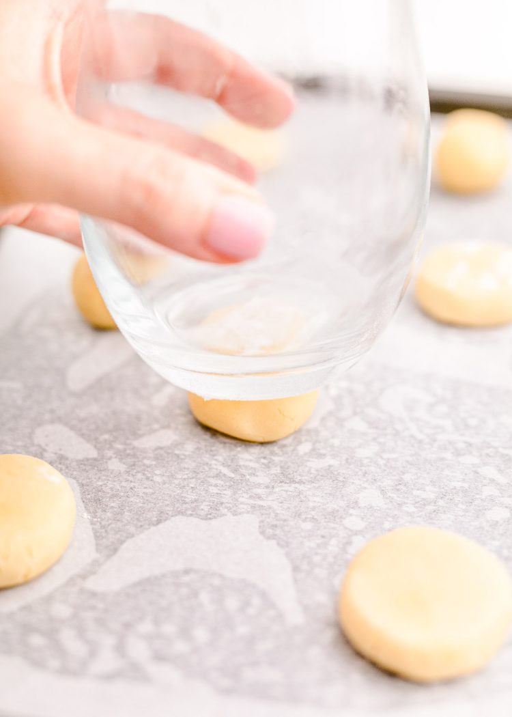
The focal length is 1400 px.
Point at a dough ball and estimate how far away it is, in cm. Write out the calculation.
Location: (254, 416)
Edge pixels: (194, 415), (312, 412)
Size in the image = √((312 - 194)² + (415 - 412)²) = 118 px
Physical size ≈ 3.3 cm
Depth = focal length · physical size / size in the image = 1400 · 3.3 / 118 = 39.2 cm
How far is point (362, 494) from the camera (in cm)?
37.5
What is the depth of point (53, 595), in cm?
34.2
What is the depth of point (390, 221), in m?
0.349
